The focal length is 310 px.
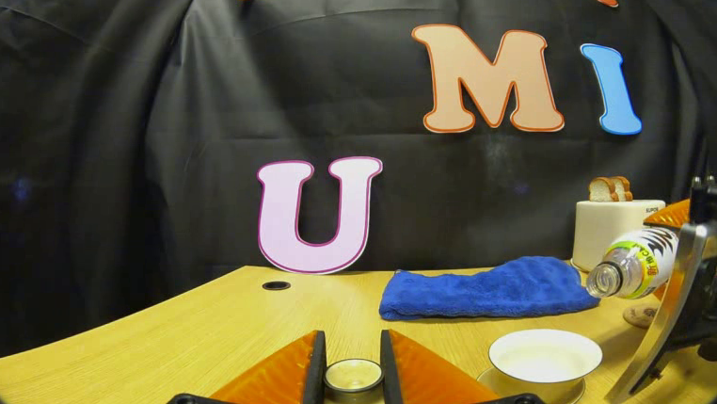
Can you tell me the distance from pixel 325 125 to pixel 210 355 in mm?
634

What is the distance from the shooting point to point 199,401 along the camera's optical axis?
0.205 feet

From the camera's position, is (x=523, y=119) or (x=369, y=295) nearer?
(x=369, y=295)

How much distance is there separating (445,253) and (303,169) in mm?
424

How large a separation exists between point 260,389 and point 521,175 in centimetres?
74.3

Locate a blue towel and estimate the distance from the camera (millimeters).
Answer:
[487, 288], 419 millimeters

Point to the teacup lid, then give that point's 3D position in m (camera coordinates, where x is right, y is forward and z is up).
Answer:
[354,375], at (-0.002, 0.109, -0.084)

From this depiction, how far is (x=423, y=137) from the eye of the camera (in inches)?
27.80

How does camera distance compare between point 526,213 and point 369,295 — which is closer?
point 369,295

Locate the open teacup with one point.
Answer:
[545,356]

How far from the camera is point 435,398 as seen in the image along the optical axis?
0.079 metres

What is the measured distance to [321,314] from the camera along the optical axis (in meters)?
0.416

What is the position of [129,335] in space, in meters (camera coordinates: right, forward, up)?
(-0.276, 0.251, -0.185)

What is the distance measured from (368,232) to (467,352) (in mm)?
485

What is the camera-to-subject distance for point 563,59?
0.608m

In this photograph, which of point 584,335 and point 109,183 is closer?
point 584,335

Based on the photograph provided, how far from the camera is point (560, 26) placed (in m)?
0.597

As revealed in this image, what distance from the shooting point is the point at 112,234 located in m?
0.487

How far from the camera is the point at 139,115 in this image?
0.550 m

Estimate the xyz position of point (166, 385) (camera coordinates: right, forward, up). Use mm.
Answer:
(-168, 176, -184)
